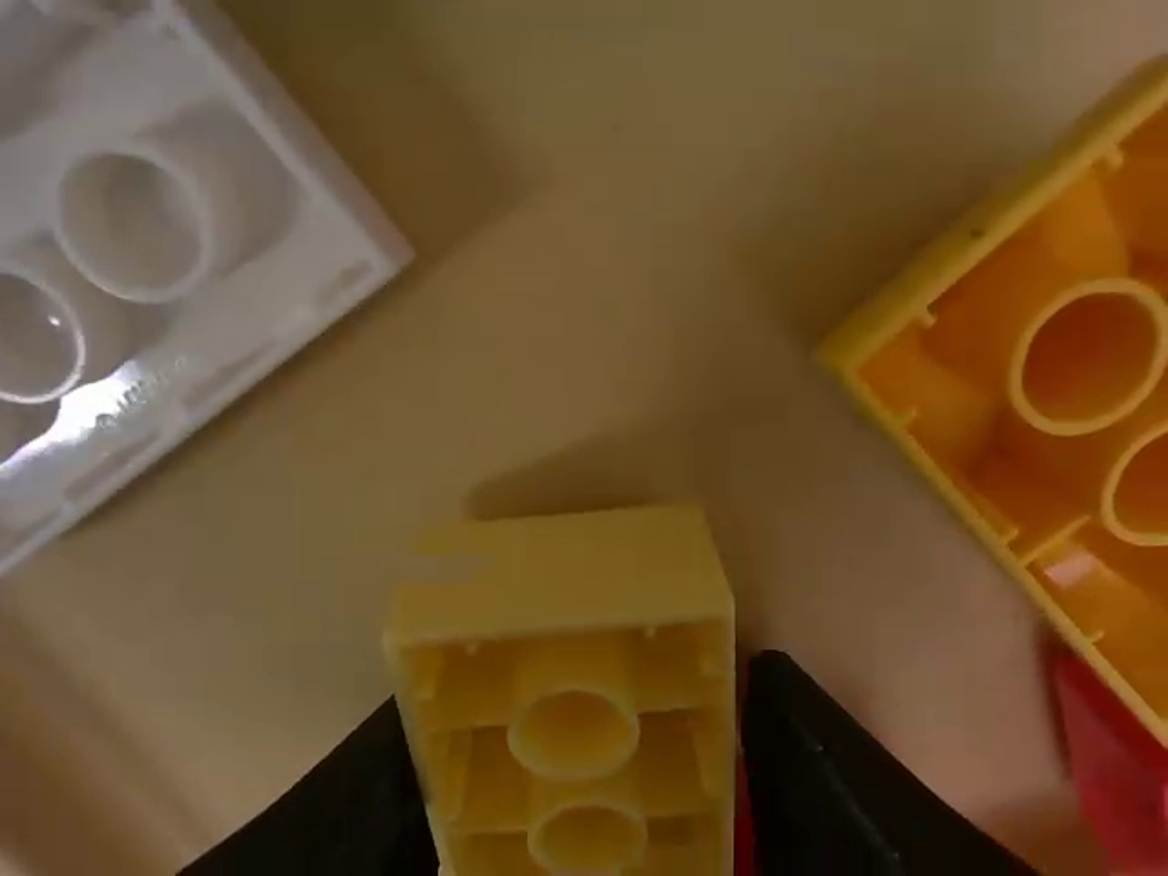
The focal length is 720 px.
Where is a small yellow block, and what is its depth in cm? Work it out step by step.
Location: (572, 584)
Opposite edges: (396, 700), (734, 689)
Size in the image = sqrt((734 - 396)^2 + (700 - 689)^2) = 338 px
Actual size ≈ 3.3 cm
Depth = focal length * actual size / size in the image = 720 * 3.3 / 338 = 7.0 cm
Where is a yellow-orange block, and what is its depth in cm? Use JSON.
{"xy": [1079, 384], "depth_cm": 6.6}
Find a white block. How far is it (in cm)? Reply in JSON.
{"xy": [137, 238], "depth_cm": 6.5}
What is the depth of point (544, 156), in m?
0.07
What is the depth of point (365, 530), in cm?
8.9
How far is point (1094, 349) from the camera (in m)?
0.07
